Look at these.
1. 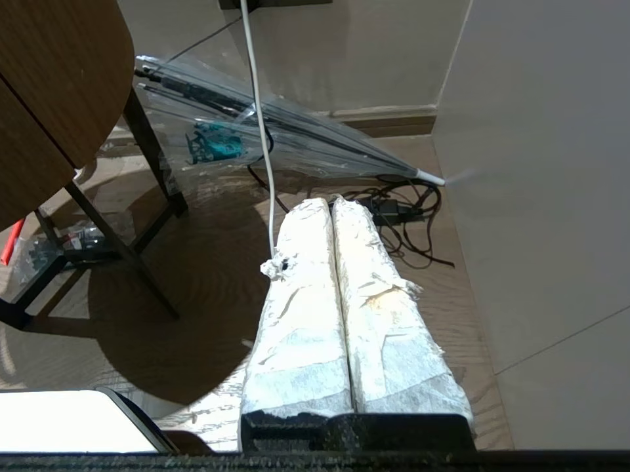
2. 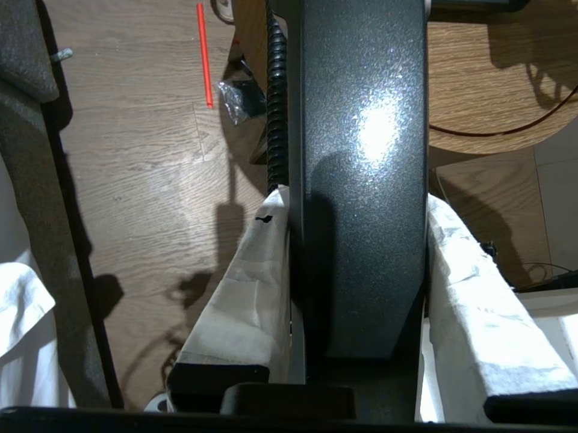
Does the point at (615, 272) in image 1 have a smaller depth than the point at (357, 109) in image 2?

no

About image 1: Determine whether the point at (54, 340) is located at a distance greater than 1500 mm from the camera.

no

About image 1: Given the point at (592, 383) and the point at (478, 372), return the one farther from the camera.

point at (478, 372)

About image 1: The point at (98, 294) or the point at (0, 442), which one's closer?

point at (0, 442)

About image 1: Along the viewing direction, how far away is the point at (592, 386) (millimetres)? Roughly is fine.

430

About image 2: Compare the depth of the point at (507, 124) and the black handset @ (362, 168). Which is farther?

point at (507, 124)

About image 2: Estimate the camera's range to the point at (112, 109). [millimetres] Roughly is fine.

837

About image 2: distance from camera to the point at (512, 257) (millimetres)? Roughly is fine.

1053

